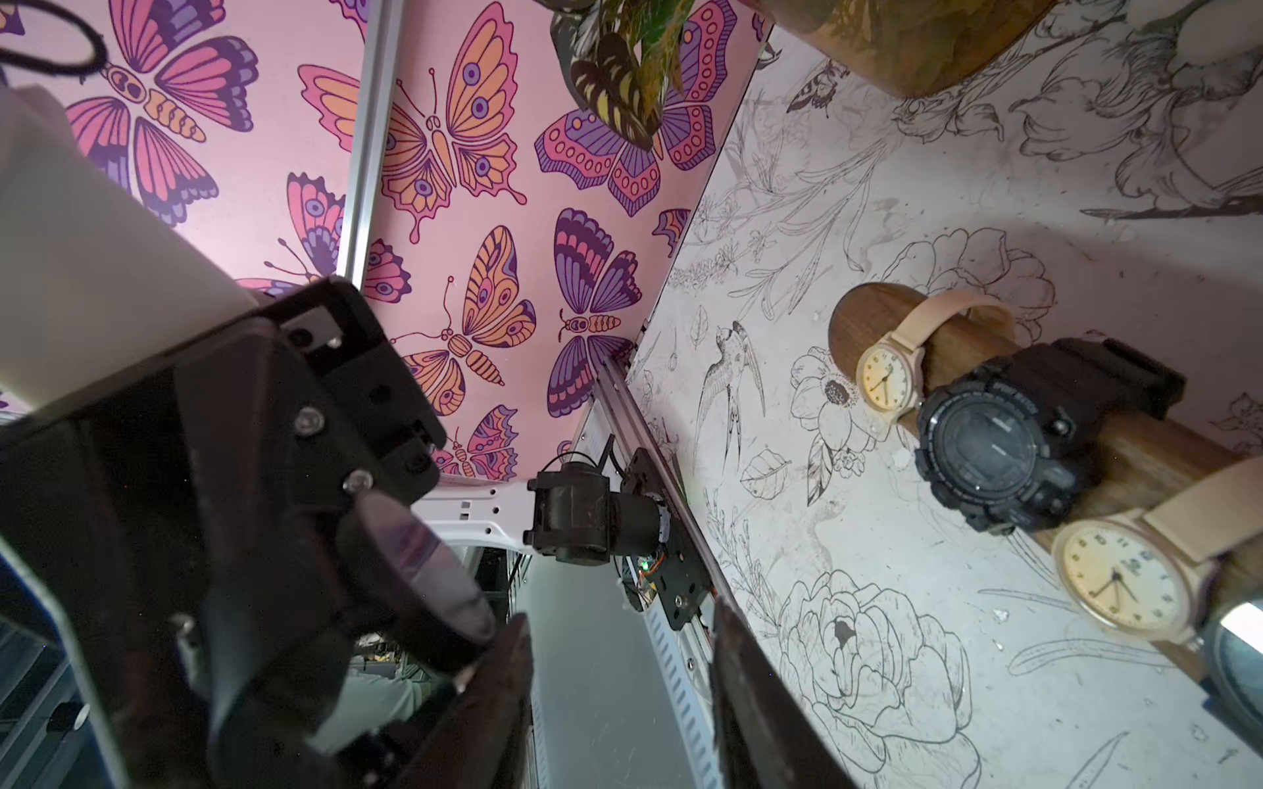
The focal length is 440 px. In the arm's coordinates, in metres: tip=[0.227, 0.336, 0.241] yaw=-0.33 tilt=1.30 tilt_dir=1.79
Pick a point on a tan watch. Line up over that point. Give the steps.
Tan watch: pixel (1138, 565)
Where the gripper would land: (623, 639)
Error right in the image ≈ 0.045 m
Error up in the image ≈ 0.020 m
Image right, in the arm's axes = (cos(yaw), sin(yaw)) = (cos(-0.33), sin(-0.33)) = (0.946, -0.324)
Image up, in the arm's axes = (-sin(yaw), cos(yaw)) = (0.324, 0.946)
Move = error right × image right + error up × image up = 0.045 × (0.946, -0.324) + 0.020 × (0.324, 0.946) = (0.049, 0.004) m
Target = tip + move = (0.227, 0.336) + (0.049, 0.004) = (0.276, 0.340) m
Distance to move = √(0.049² + 0.004²) = 0.049 m
Lined up already (within 0.02 m)? 0.049 ≥ 0.02, so no
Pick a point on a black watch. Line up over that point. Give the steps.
Black watch: pixel (1010, 423)
Where the gripper would land: (623, 639)
Error right in the image ≈ 0.035 m
Error up in the image ≈ 0.063 m
Image right, in the arm's axes = (cos(yaw), sin(yaw)) = (cos(-0.33), sin(-0.33)) = (0.946, -0.324)
Image up, in the arm's axes = (-sin(yaw), cos(yaw)) = (0.324, 0.946)
Move = error right × image right + error up × image up = 0.035 × (0.946, -0.324) + 0.063 × (0.324, 0.946) = (0.054, 0.048) m
Target = tip + move = (0.227, 0.336) + (0.054, 0.048) = (0.281, 0.384) m
Distance to move = √(0.054² + 0.048²) = 0.072 m
Lined up already (within 0.02 m)? 0.072 ≥ 0.02, so no
